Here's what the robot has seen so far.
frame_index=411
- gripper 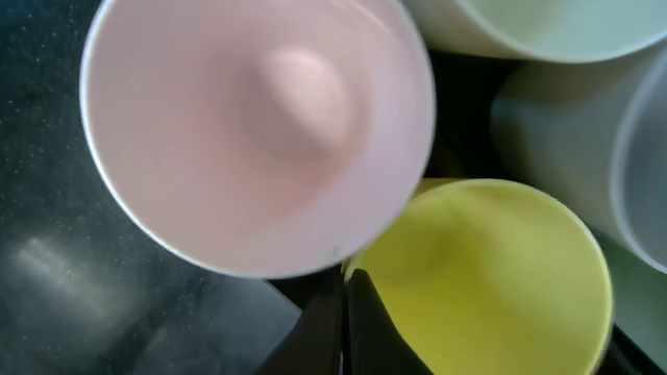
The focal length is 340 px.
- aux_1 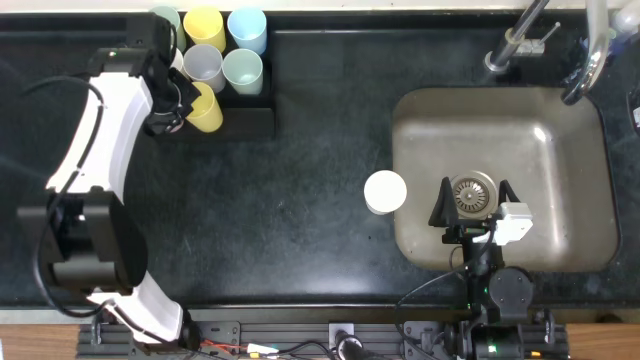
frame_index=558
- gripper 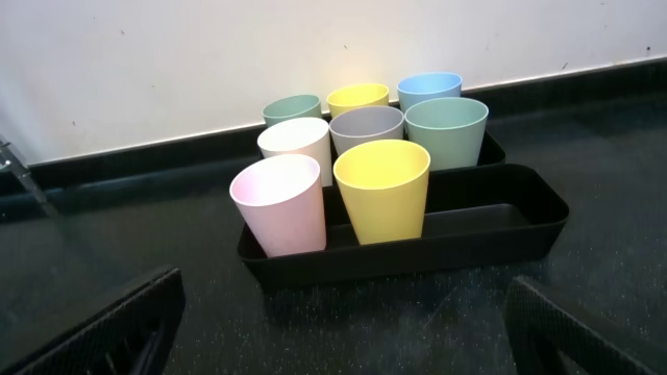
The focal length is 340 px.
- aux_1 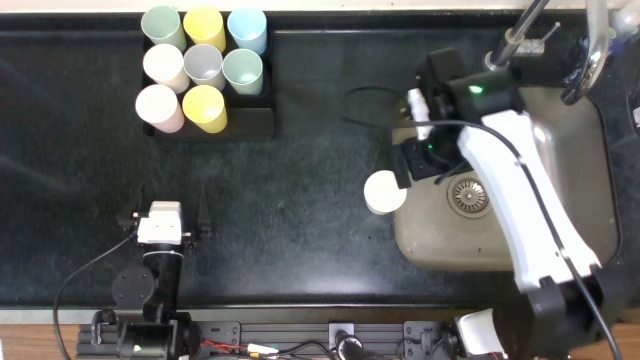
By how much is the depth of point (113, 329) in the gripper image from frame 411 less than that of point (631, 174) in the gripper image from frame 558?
15.2 cm
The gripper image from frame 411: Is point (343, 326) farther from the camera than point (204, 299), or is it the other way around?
point (204, 299)
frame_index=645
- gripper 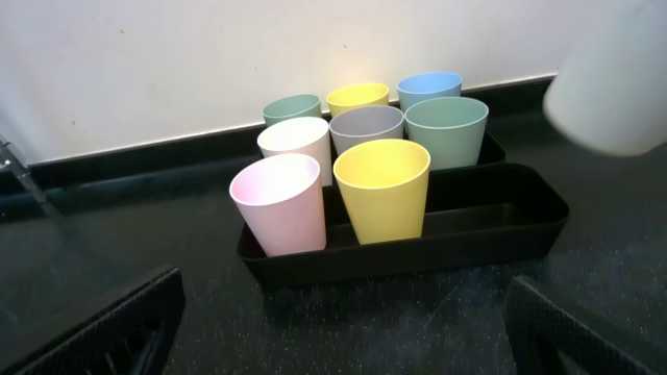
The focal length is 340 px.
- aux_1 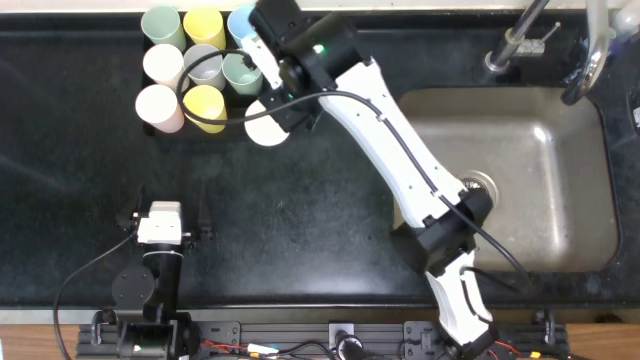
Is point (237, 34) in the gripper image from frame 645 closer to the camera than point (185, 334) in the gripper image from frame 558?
no
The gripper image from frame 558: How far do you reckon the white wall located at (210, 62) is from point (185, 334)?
37.6 cm
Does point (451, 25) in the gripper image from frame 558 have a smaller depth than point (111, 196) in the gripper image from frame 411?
no
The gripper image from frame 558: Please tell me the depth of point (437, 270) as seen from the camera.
28.2 cm
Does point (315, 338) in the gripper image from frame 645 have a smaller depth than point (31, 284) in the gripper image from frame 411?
no
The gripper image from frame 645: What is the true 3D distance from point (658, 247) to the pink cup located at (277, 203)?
29.4 cm
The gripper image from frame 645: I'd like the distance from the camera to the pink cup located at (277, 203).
25.1 cm
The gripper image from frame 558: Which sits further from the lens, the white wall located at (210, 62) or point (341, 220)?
the white wall located at (210, 62)
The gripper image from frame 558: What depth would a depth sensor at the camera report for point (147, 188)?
53.2 cm
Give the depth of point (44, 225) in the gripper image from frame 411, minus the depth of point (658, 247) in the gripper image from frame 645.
-9.2 cm
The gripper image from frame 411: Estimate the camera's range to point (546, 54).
7.8 cm
